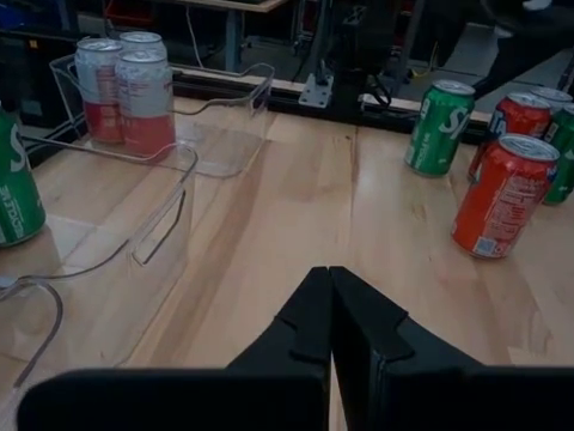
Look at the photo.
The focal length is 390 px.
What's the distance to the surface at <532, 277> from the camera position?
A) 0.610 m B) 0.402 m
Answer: B)
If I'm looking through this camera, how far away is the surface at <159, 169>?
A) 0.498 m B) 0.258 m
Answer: A)
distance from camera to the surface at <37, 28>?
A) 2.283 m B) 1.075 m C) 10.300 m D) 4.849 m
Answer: A)
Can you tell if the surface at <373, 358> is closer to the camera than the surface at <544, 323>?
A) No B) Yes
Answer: B)
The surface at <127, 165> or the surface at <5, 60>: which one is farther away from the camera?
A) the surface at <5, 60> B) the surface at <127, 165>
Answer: A)
